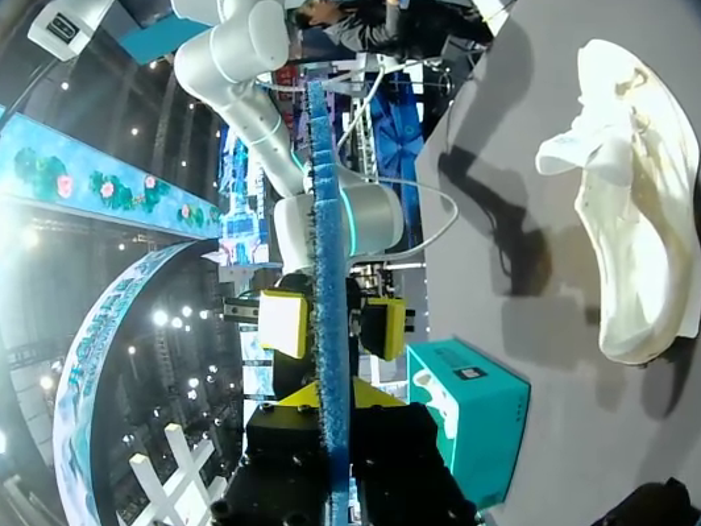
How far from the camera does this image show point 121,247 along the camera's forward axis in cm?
369.1

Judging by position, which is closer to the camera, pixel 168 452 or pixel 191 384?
pixel 168 452

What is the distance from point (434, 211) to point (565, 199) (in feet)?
1.852

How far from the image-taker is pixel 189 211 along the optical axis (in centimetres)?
477.5

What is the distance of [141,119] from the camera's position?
11.660 feet

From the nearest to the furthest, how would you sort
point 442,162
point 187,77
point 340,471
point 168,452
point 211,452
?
point 340,471 → point 187,77 → point 442,162 → point 168,452 → point 211,452

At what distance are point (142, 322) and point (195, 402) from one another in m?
2.411

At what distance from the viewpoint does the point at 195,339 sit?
5530mm

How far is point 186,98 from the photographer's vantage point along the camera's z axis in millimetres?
4640

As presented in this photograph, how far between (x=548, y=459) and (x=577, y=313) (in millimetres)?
241

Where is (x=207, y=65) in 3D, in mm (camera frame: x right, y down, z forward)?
(-216, -303, 302)

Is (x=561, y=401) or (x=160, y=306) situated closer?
(x=561, y=401)

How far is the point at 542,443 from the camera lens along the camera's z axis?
11.60 inches

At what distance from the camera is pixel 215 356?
6.227 meters

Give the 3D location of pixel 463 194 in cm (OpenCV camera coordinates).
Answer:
(26.5, -16.5, 60.9)

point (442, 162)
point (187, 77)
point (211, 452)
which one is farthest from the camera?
point (211, 452)

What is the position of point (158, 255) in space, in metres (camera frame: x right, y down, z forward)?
(-3.631, -0.197, 4.386)

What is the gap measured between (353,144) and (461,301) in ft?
7.770

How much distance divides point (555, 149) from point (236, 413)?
26.430 ft

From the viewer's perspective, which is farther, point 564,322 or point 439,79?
point 439,79

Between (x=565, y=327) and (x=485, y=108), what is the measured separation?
41.6 centimetres

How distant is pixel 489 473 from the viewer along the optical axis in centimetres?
34.8

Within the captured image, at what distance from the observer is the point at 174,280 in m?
4.843
